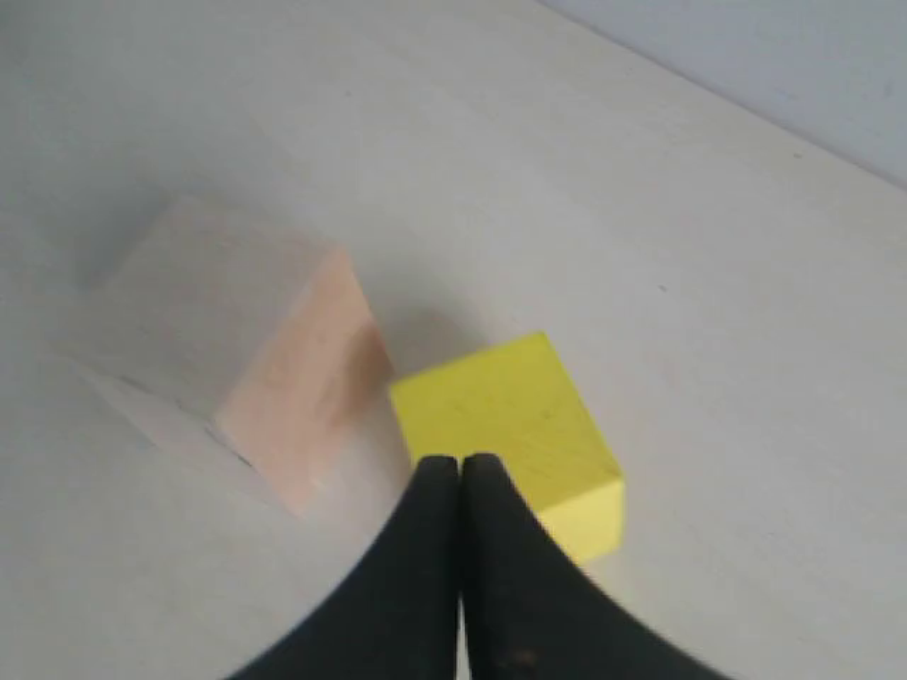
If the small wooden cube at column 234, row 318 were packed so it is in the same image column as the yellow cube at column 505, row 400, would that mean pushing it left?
no
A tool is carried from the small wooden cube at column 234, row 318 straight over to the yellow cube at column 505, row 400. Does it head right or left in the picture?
right
